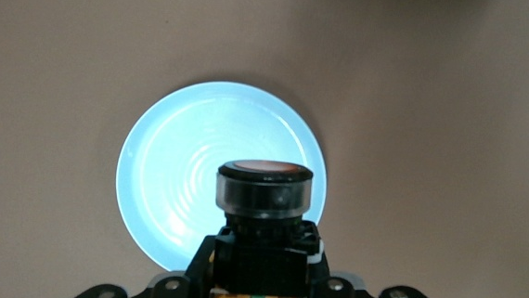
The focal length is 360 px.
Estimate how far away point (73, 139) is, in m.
0.32
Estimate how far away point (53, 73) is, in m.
0.32
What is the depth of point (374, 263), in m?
0.36
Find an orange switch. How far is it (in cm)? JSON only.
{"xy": [264, 184], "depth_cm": 12.7}
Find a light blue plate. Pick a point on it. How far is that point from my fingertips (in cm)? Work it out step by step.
Where the fingertips would meet: at (261, 268), depth ~ 16.4 cm
Light blue plate: at (170, 174), depth ~ 32.5 cm
Ahead = object depth - fingertip depth = 32.5 - 16.4 = 16.1 cm
Right of the fingertips ~ -9.3 cm
Down from the fingertips ~ -2.4 cm
Straight-line distance = sqrt(ahead**2 + right**2 + down**2) = sqrt(16.1**2 + (-9.3)**2 + (-2.4)**2) = 18.7 cm
